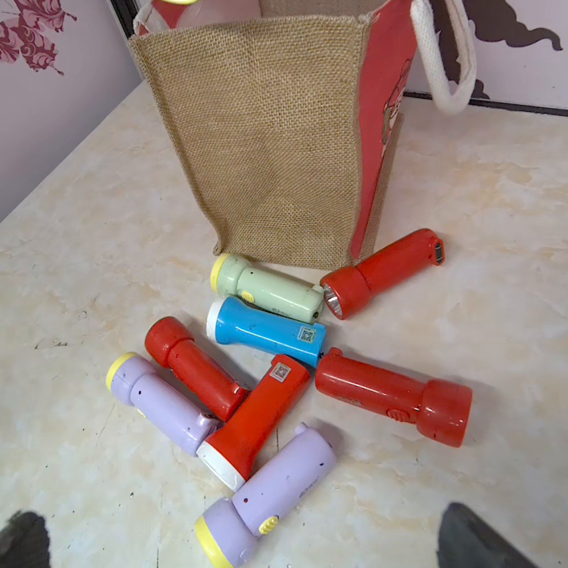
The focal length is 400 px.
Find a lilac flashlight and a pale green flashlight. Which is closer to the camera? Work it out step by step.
Lilac flashlight: pixel (243, 518), depth ≈ 30.8 cm
Pale green flashlight: pixel (271, 292), depth ≈ 41.5 cm
Depths: 30.8 < 41.5
Closer: lilac flashlight
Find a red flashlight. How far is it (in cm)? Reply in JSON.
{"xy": [434, 403], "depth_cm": 31.1}
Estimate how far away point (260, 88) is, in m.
0.315
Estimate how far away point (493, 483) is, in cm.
30.9
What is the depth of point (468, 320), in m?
0.380
